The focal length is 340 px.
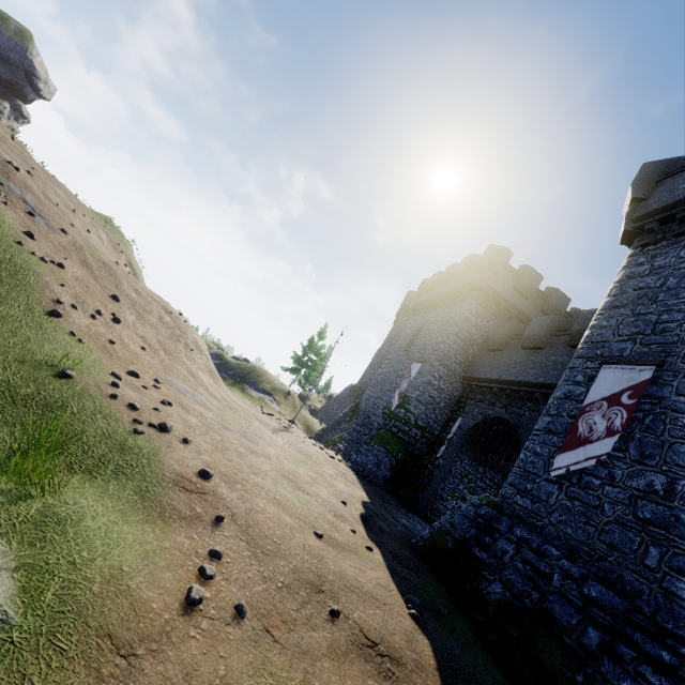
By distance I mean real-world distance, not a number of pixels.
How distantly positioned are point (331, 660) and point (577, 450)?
871 cm

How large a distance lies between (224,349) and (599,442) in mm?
41911

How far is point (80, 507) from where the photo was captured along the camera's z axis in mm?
4152

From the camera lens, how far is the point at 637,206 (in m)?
13.2

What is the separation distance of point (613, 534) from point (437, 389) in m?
14.2

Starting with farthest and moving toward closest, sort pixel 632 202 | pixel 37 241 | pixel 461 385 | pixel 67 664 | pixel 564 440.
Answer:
1. pixel 461 385
2. pixel 632 202
3. pixel 37 241
4. pixel 564 440
5. pixel 67 664

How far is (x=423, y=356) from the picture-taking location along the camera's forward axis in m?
24.0

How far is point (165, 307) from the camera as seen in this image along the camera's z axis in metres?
16.7

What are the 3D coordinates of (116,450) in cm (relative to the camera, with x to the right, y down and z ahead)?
(-387, 184, 585)

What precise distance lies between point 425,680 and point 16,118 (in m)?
100

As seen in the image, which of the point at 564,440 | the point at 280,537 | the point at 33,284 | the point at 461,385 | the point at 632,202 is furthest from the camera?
the point at 461,385

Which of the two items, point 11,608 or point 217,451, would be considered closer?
point 11,608

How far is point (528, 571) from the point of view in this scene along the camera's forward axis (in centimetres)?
838

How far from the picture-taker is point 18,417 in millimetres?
5410

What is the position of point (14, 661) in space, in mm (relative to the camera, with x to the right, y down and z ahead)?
(-2482, 2418, 2592)

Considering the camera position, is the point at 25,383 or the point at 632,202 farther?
the point at 632,202

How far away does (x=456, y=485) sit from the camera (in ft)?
63.0

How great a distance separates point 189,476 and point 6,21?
3572 inches

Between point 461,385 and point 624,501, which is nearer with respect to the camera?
point 624,501

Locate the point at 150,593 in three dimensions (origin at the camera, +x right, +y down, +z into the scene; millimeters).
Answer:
(-2076, 2712, 3701)

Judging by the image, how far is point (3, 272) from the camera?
840cm

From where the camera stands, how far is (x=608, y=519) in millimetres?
8062

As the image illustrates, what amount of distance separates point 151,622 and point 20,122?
3977 inches
